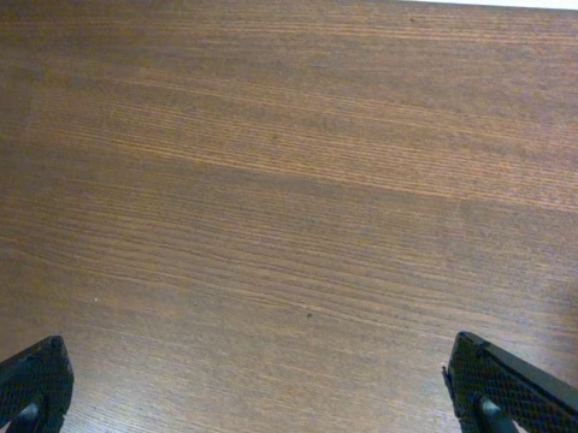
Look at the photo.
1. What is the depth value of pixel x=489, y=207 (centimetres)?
about 30.0 centimetres
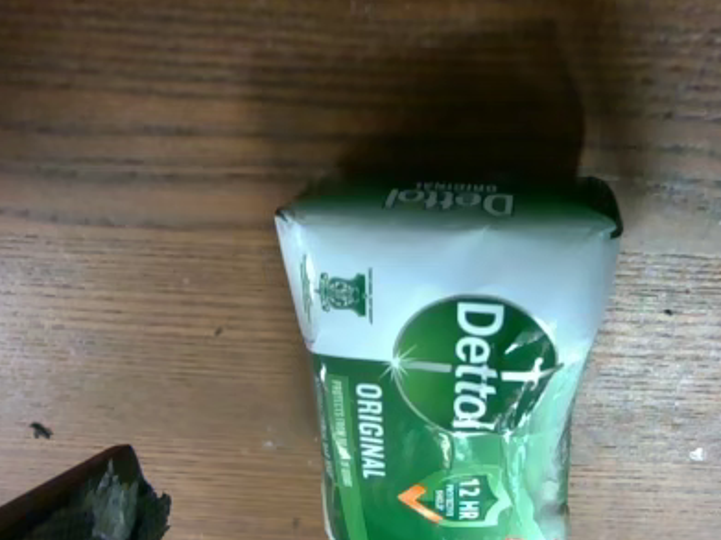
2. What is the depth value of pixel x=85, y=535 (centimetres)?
about 8.0 centimetres
